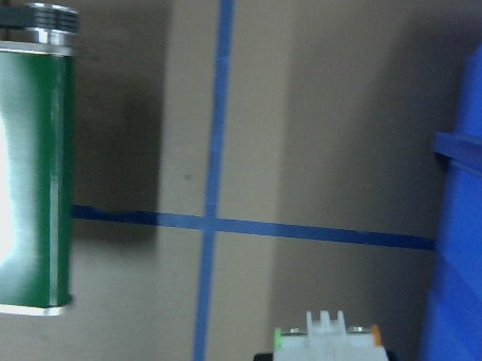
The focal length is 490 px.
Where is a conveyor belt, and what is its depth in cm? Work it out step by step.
Location: (5, 175)
Endpoints: (13, 6), (13, 312)
Apparent span = 312 - 6 = 306 px
Physical span ≈ 17.9 cm
Depth = focal length · physical span / apparent span = 490 · 17.9 / 306 = 28.7 cm
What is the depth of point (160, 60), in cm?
33.8
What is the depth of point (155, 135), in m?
0.348
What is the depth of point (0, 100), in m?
0.275
